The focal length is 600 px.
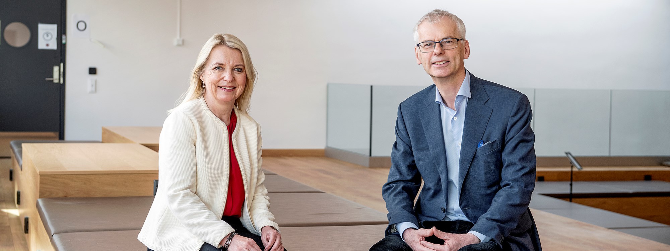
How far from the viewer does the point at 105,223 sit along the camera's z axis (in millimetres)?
2434

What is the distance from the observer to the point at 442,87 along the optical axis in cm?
186

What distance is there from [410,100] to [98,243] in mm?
1208

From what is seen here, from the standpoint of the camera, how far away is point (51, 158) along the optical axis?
3371 millimetres

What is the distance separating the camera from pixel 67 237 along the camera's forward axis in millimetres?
2188

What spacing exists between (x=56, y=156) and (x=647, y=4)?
27.9ft

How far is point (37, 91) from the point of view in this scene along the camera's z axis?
21.9ft

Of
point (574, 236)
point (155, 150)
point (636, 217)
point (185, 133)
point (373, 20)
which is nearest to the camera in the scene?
point (185, 133)

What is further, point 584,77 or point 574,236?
point 584,77

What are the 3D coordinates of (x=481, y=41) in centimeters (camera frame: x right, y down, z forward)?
(201, -115, 816)

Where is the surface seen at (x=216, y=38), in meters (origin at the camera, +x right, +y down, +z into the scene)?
(-0.33, -0.25, 1.68)

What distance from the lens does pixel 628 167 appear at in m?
7.32

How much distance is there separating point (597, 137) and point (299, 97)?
3738 mm

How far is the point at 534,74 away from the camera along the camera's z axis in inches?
334

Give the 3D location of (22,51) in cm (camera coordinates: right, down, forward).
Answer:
(-346, -82, 659)

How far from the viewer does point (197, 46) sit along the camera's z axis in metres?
7.14

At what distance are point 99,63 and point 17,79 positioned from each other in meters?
0.87

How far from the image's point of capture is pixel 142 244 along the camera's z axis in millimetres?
2109

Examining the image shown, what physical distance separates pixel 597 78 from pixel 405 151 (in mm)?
7813

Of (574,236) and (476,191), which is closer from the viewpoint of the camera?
(476,191)

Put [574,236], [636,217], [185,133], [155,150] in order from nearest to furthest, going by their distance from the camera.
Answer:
[185,133] → [574,236] → [155,150] → [636,217]

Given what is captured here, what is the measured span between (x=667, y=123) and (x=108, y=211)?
7.14 m

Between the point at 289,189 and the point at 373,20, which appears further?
the point at 373,20
